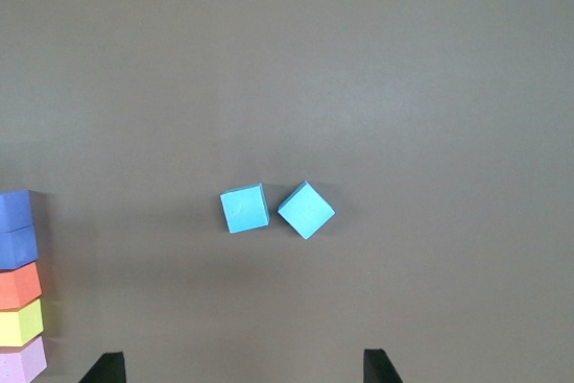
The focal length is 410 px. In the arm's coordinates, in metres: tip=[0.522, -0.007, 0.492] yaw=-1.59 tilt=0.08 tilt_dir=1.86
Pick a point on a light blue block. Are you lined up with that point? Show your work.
Light blue block: at (305, 209)
Where the gripper would land: (285, 208)
Offset right in the image ≈ 0.029 m
Offset up in the image ≈ -0.001 m
Image right, in the arm's axes = (cos(yaw), sin(yaw)) = (cos(-1.59), sin(-1.59)) = (-0.019, -1.000)
Image up, in the arm's axes = (-sin(yaw), cos(yaw)) = (1.000, -0.019)
Move = offset right * image right + offset up * image up = 0.029 * (-0.019, -1.000) + (-0.001) * (1.000, -0.019) = (-0.002, -0.029) m
New position = tip + move = (0.522, -0.007) + (-0.002, -0.029) = (0.520, -0.036) m
Length of the move = sqrt((-0.002)^2 + (-0.029)^2) = 0.029 m
Lined up (within 0.02 m)? 0.029 >= 0.02, so no
